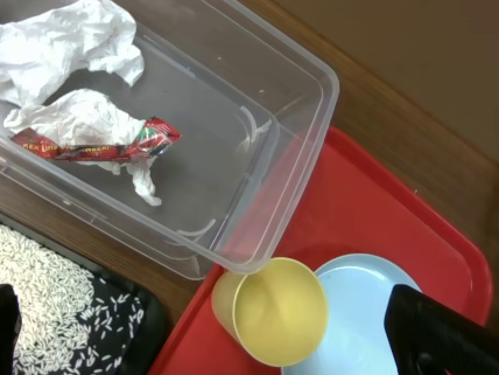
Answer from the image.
(1) Moving leftward in the image from the yellow cup at [271, 310], is the gripper heading toward or away from the red wrapper at [156, 136]?
a) away from
b) toward
Solution: b
(2) A point further along the ray from the red wrapper at [156, 136] past the yellow cup at [271, 310] lies on which side of the yellow cup at [271, 310], right or left?
a) right
b) left
Solution: a
(3) Scanning this photo from bottom to top, which do you reach first, the red wrapper at [156, 136] or the yellow cup at [271, 310]?
a) the red wrapper
b) the yellow cup
Solution: b
(4) Suppose the gripper picks items starting from the bottom of the frame and working up. Which of the yellow cup at [271, 310] or the red wrapper at [156, 136] does it pick second?
a) the red wrapper
b) the yellow cup
Solution: a
(5) Suppose you trimmed away the left half of the picture. Would most of the pale blue plate at [359, 276] remain?
a) yes
b) no
Solution: a
